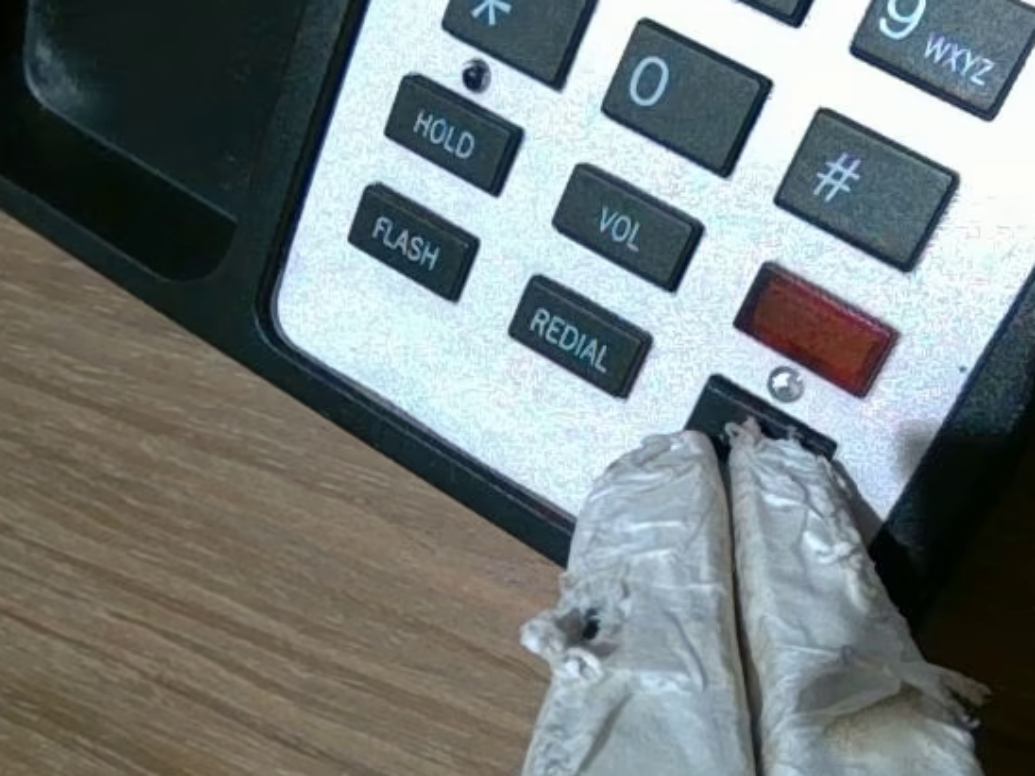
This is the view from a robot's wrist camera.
At its longest, the keypad at (680, 95) measures roughly 1.5 centimeters.
The keypad at (680, 95) has a depth from the camera of 11.6 centimeters.
The keypad at (680, 95) lies at a distance from the red key at (790, 318) of about 2.4 centimeters.
